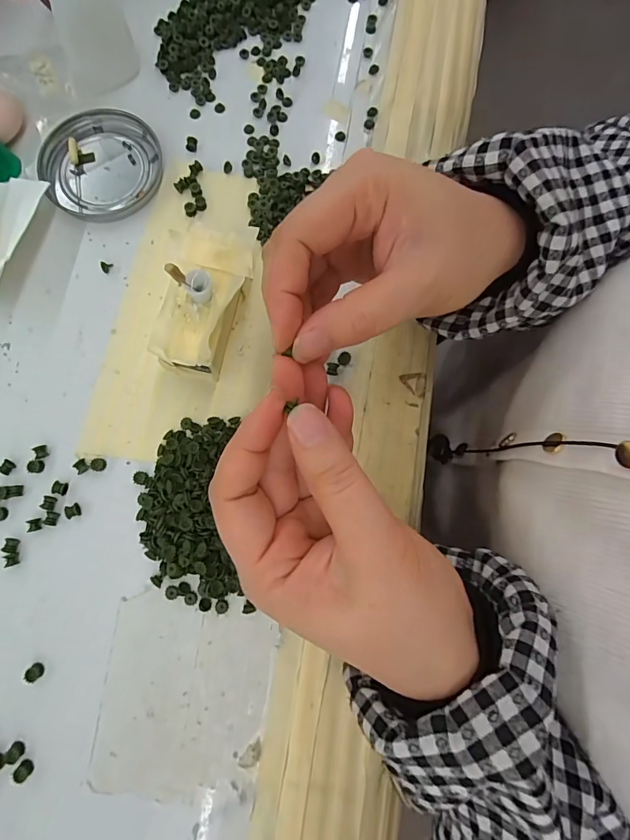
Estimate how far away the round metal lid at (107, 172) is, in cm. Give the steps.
Edge pixels: (35, 166), (163, 166)
Physical span: about 8.5 cm
Apparent span = 163 - 35 = 128 px
Focal length: about 430 px
Depth = focal length * physical span / apparent span = 430 * 8.5 / 128 = 28.6 cm
